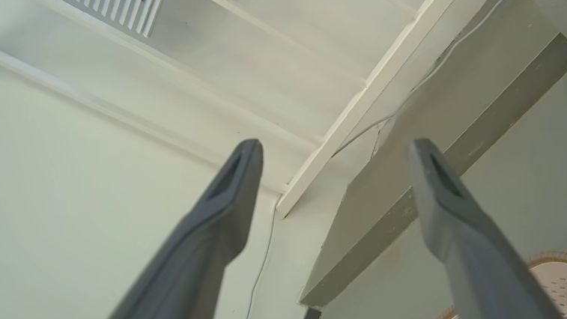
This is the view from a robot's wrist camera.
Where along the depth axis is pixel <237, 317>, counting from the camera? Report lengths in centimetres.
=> About 104.7 centimetres
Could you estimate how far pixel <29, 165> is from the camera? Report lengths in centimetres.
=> About 96.7 centimetres
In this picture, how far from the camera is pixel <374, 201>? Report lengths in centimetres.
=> About 95.4 centimetres
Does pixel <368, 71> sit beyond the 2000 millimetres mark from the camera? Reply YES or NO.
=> NO
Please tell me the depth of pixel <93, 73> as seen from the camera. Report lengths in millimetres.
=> About 1000 millimetres
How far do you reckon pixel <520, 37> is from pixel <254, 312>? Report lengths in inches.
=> About 37.2 inches
